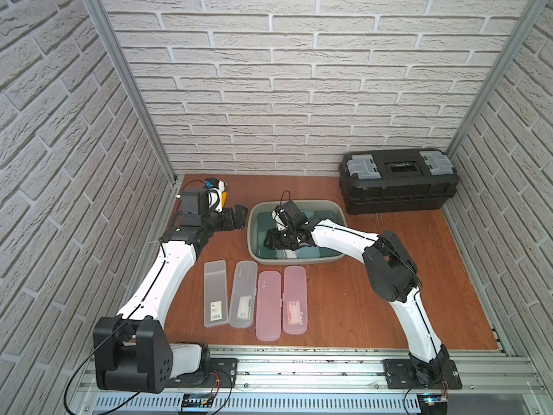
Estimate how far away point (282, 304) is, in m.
0.869
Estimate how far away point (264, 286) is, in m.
0.899
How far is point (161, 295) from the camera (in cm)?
46.0
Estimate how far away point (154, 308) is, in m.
0.440
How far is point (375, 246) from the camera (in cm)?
60.1
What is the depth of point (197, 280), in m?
0.930
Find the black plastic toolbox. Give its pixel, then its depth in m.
(376, 182), 0.986 m
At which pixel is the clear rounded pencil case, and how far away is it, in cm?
(243, 313), 84.5 cm
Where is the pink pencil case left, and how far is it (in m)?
(268, 319), 0.841 m
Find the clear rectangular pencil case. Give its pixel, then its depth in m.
(215, 301), 0.864 m
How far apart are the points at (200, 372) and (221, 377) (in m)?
0.113
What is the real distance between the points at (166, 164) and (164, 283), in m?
0.826
